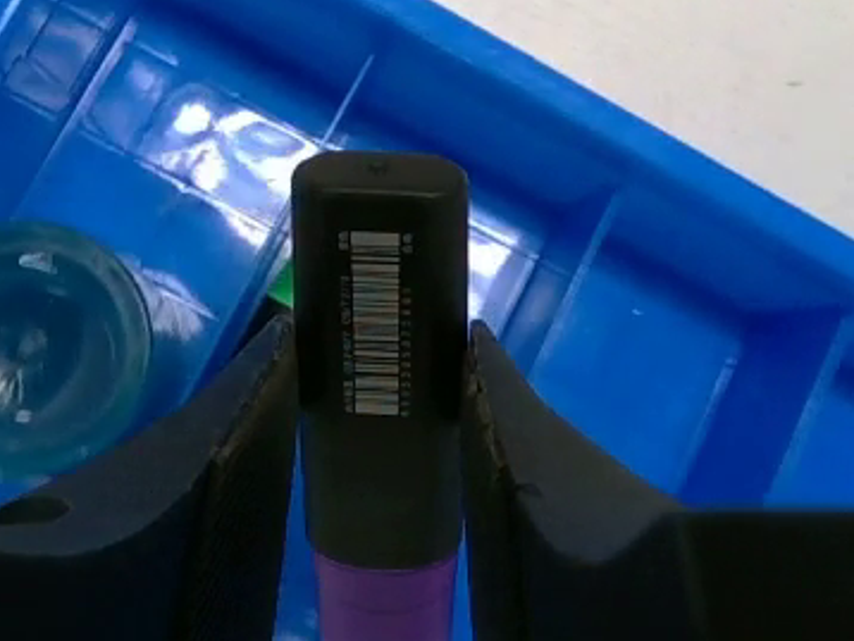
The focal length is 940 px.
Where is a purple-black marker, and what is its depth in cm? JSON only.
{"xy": [380, 220], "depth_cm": 12.9}
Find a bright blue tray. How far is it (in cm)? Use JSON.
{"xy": [158, 46], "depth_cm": 31.3}
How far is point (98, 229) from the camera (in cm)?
30.4
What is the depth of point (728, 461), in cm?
30.7
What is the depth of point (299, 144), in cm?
31.8
